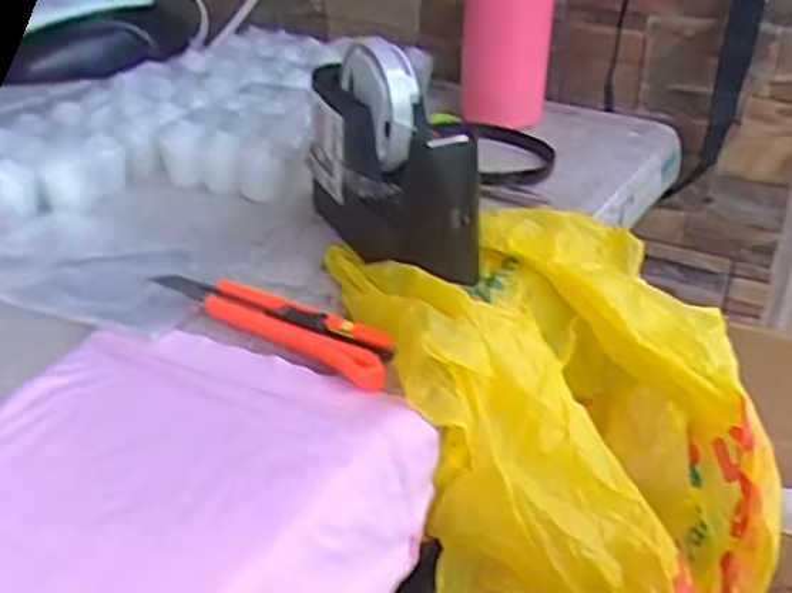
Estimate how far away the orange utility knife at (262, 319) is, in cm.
47.7
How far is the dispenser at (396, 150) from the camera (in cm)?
54.4
